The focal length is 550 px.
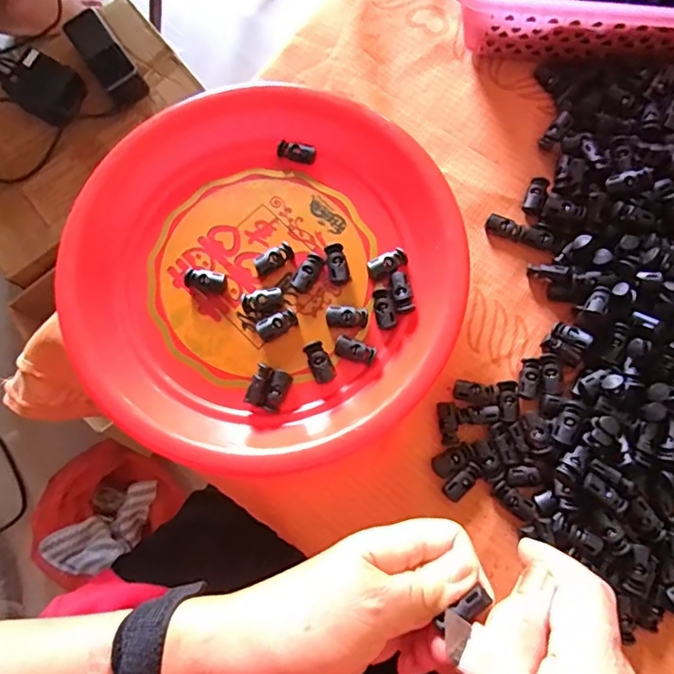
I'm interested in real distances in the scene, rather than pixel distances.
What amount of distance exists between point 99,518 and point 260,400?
59.7cm

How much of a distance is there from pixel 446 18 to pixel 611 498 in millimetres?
378

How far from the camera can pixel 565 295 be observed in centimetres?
37.1

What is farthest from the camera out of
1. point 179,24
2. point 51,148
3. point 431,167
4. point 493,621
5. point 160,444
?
point 179,24

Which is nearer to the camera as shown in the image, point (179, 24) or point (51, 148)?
point (51, 148)

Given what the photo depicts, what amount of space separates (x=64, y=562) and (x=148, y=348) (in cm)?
57.0

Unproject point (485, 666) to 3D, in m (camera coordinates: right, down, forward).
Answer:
(0.062, 0.138, 0.230)

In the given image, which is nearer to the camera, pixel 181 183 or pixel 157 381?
pixel 157 381

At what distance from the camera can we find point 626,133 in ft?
1.240

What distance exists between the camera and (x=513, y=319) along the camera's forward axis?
0.379 metres

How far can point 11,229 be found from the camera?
0.757 meters

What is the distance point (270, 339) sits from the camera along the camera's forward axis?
0.359 m

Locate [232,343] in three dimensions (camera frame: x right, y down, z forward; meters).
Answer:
(-0.069, 0.005, 0.365)

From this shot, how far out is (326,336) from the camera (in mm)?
365

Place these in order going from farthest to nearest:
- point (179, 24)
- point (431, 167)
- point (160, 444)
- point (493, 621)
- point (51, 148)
1. point (179, 24)
2. point (51, 148)
3. point (431, 167)
4. point (160, 444)
5. point (493, 621)

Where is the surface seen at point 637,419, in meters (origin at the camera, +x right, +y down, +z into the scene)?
(0.186, 0.051, 0.340)

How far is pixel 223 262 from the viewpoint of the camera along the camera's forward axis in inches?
14.89

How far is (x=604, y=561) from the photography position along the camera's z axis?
330mm

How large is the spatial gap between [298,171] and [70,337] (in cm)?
19.0

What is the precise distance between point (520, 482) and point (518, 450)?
20mm

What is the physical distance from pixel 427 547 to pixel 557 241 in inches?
9.12

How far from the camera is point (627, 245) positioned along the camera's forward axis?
0.365 metres

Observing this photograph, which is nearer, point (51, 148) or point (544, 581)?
point (544, 581)
